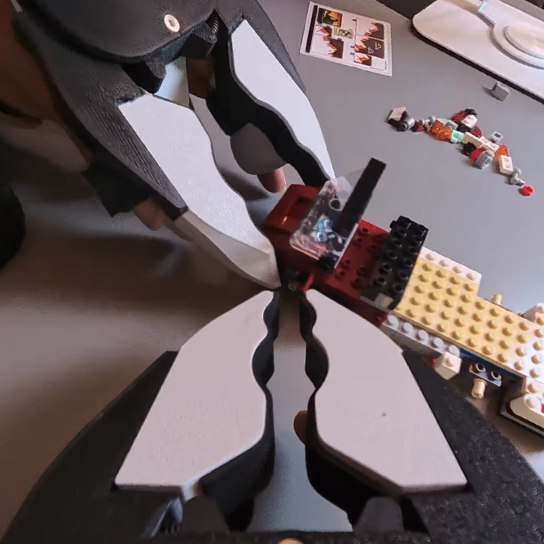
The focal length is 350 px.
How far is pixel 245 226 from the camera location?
15.5cm

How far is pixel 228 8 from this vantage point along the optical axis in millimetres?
167

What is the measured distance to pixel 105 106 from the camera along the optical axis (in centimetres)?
13.2

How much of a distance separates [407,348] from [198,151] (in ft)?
0.427

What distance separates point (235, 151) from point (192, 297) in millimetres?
89

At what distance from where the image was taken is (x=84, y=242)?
19.5 cm

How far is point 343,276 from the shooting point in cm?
16.4

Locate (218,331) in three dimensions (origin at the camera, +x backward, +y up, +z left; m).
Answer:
(-0.103, -0.019, 0.015)

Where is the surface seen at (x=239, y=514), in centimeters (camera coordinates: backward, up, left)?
(-12.8, -9.8, 1.3)

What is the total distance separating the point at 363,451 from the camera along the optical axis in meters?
0.064

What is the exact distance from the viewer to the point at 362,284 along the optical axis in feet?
0.527

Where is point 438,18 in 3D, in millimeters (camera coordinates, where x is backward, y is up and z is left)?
(-398, 259, -177)

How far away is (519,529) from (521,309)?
0.189m

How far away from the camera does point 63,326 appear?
0.546ft

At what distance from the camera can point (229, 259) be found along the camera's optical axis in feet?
0.515
